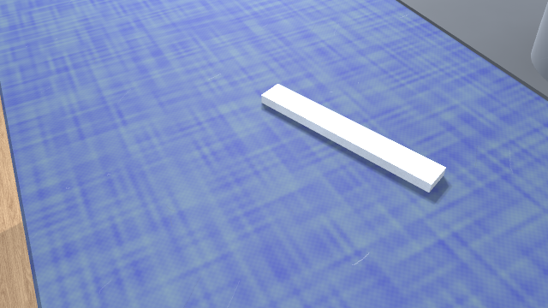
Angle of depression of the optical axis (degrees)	44
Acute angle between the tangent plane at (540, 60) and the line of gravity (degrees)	5
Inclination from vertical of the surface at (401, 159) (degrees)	90
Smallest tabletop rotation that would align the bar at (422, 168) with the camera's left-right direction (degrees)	42
